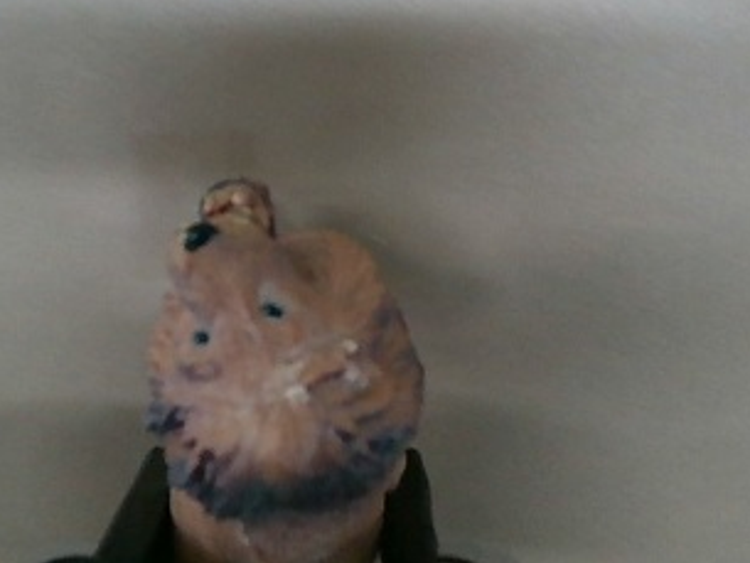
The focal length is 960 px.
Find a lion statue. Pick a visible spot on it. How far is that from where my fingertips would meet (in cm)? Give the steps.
Where the fingertips would meet: pixel (279, 506), depth ≈ 16.4 cm
Lion statue: pixel (281, 394), depth ≈ 10.2 cm
Ahead = object depth - fingertip depth = 10.2 - 16.4 = -6.2 cm
Right of the fingertips ≈ 0.4 cm
Down from the fingertips ≈ -3.6 cm
Distance = sqrt(ahead^2 + right^2 + down^2) = sqrt((-6.2)^2 + 0.4^2 + (-3.6)^2) = 7.2 cm
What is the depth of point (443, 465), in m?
0.19
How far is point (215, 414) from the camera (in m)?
0.10
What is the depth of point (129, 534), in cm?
13.1
